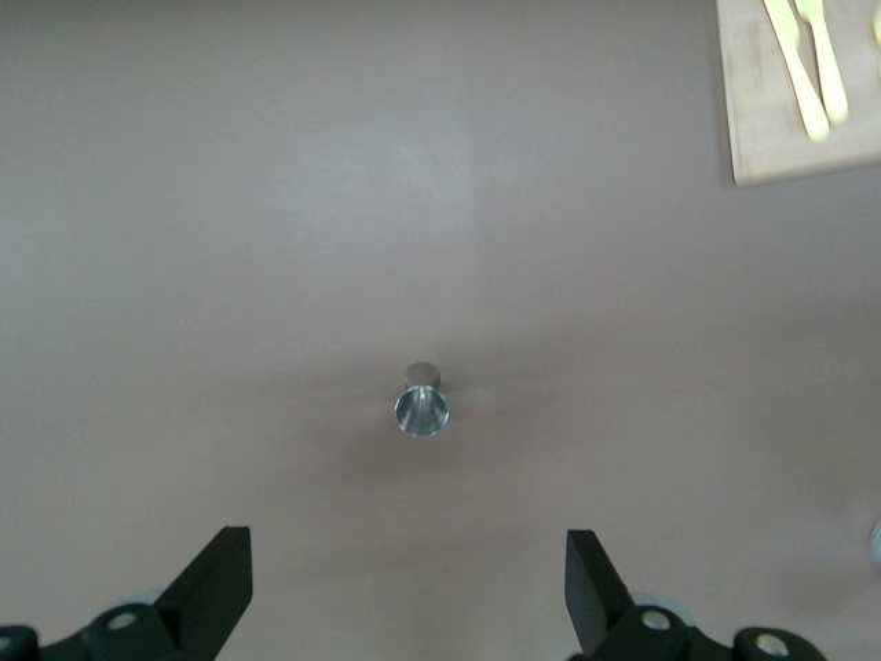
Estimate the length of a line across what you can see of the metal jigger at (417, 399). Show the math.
Physical size ~ 4.4 cm
Endpoints: (398, 399), (446, 399)
Size in pixels = 446 - 398 = 48 px
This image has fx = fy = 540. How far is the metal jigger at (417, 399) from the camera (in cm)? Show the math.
Depth = focal length * physical size / size in pixels = 540 * 4.4 / 48 = 49.5 cm
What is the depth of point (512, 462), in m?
0.612
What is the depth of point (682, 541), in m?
0.641
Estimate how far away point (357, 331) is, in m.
0.577
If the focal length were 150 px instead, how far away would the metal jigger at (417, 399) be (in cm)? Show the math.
Depth = focal length * physical size / size in pixels = 150 * 4.4 / 48 = 13.8 cm
